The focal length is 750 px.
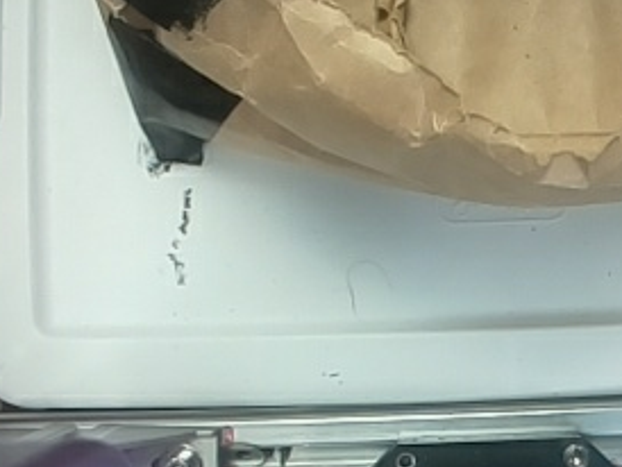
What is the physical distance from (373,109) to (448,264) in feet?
0.409

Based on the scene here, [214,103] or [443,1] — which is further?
[443,1]

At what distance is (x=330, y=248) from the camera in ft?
0.920

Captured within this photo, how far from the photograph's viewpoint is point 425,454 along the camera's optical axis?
261 mm

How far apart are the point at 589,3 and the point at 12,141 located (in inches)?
8.96

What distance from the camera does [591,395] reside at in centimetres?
26.6

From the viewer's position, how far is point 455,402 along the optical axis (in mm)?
273

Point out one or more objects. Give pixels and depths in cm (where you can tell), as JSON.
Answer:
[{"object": "white lid", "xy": [507, 279], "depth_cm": 27.0}, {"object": "bag", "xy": [461, 123]}]

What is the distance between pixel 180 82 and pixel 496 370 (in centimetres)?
15.1

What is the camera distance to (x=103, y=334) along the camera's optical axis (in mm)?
292

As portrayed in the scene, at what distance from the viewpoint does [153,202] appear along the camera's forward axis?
0.291 metres

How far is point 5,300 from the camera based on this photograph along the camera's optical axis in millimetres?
298

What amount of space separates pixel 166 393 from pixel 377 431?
0.080 meters

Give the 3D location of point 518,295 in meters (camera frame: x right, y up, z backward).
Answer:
(0.076, -0.023, -0.270)

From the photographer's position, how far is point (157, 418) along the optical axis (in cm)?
28.8

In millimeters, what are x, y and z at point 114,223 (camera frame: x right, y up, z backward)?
(-74, 4, -293)

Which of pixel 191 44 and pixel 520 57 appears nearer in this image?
pixel 191 44
